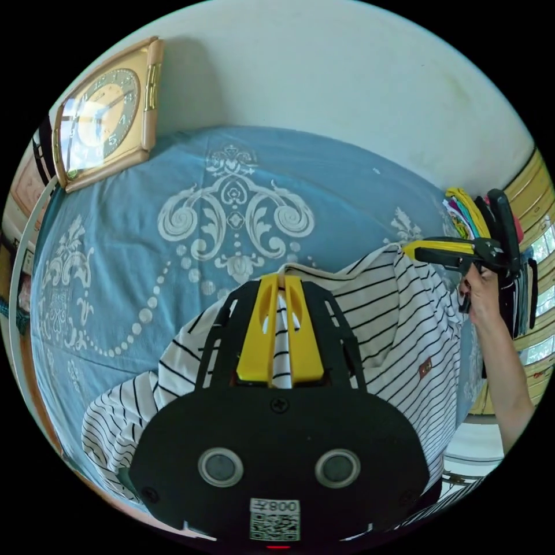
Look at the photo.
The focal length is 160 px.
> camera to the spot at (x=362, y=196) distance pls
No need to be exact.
31 cm
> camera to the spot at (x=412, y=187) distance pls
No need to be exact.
42 cm
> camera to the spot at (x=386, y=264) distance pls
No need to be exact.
26 cm
